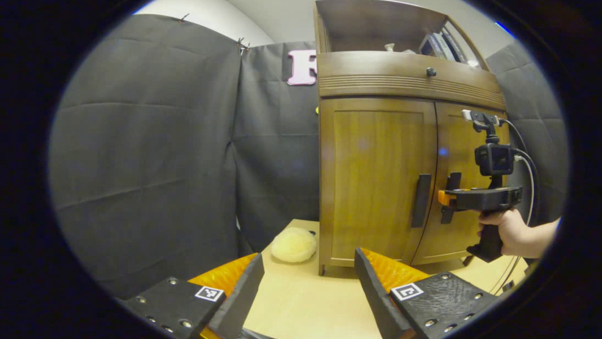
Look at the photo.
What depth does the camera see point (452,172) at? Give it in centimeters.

about 29.1 centimeters

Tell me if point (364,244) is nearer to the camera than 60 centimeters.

yep

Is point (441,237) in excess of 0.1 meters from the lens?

yep

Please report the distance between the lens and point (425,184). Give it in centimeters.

about 32.1 centimeters

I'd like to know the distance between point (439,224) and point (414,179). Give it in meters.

about 0.167 meters

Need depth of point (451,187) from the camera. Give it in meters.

about 0.289 meters

